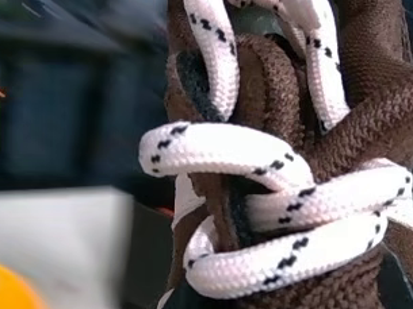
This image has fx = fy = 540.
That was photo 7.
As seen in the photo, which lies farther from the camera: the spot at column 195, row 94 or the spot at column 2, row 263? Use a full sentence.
Between the spot at column 195, row 94 and the spot at column 2, row 263, the greater distance from the camera belongs to the spot at column 2, row 263.
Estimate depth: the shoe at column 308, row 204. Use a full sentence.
Measured from the camera, the shoe at column 308, row 204 is 6.2 centimeters away.
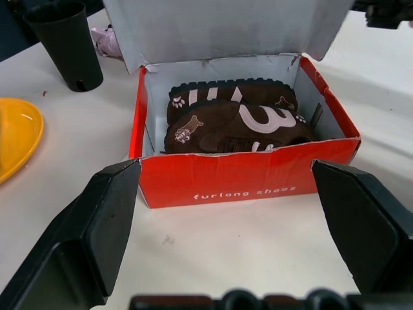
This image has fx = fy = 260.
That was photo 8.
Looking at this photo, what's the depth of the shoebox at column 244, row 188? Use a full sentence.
The z-distance from the camera to the shoebox at column 244, row 188 is 23.1 centimeters.
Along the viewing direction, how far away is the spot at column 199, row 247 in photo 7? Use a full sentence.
Measured from the camera, the spot at column 199, row 247 in photo 7 is 6.7 centimeters away.
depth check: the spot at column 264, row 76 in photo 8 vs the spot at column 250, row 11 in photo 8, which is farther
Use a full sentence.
Of the spot at column 264, row 76 in photo 8 and the spot at column 250, row 11 in photo 8, the one farther from the camera is the spot at column 264, row 76 in photo 8.
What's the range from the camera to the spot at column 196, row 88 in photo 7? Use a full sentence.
Relative to the camera, the spot at column 196, row 88 in photo 7 sits at a depth of 7.2 centimeters.
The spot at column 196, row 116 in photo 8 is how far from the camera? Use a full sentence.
The distance from the camera to the spot at column 196, row 116 in photo 8 is 23.8 centimeters.
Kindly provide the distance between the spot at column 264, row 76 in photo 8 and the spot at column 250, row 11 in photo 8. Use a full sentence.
Measured point to point, the spot at column 264, row 76 in photo 8 and the spot at column 250, row 11 in photo 8 are 7.8 centimeters apart.
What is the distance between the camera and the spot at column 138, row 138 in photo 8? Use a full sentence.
The estimated depth of the spot at column 138, row 138 in photo 8 from the camera is 22.0 centimeters.
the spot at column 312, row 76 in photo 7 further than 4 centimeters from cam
Yes.
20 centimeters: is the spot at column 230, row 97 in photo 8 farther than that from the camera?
Yes.
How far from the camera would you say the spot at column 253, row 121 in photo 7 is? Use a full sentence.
The range from the camera to the spot at column 253, row 121 in photo 7 is 7.1 centimeters.
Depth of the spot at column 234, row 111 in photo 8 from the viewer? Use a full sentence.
The spot at column 234, row 111 in photo 8 sits 23.6 centimeters from the camera.
